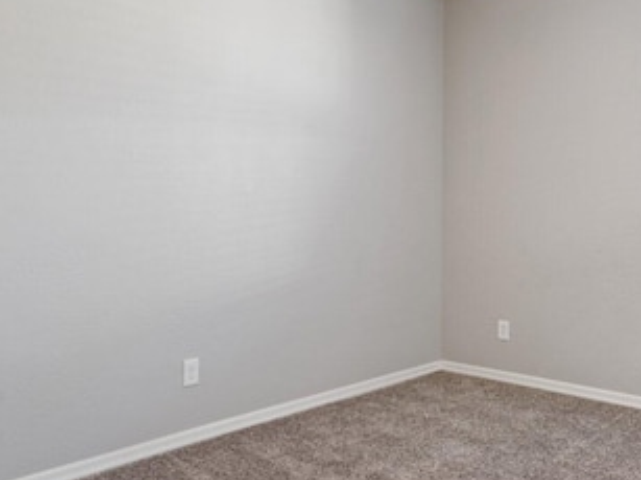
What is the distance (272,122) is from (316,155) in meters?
0.34

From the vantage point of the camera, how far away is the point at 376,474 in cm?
249

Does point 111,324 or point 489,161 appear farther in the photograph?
point 489,161

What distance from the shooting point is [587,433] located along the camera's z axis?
2869 mm

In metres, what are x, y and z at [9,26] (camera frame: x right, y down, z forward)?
(-1.12, -0.79, 2.37)

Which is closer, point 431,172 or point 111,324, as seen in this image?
point 111,324

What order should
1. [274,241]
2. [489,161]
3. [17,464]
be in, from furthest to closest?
[489,161] > [274,241] > [17,464]

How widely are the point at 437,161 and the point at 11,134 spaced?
8.52 feet

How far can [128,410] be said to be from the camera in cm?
273

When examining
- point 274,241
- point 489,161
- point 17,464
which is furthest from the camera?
point 489,161

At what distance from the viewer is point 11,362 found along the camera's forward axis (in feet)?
7.93

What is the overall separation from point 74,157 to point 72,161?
2 centimetres

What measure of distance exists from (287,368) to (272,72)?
155cm

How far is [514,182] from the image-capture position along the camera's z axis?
376cm

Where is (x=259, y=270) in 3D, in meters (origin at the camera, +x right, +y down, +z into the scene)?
(-0.29, 0.15, 3.17)

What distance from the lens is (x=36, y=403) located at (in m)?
2.48

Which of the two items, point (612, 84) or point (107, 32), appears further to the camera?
point (612, 84)

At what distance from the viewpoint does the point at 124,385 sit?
2712 millimetres

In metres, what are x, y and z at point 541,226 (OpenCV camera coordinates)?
(1.35, -0.08, 3.64)

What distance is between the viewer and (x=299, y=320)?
11.0 feet

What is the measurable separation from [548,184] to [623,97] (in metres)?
0.65

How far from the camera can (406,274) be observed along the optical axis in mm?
3959

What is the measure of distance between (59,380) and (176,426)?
0.58 m
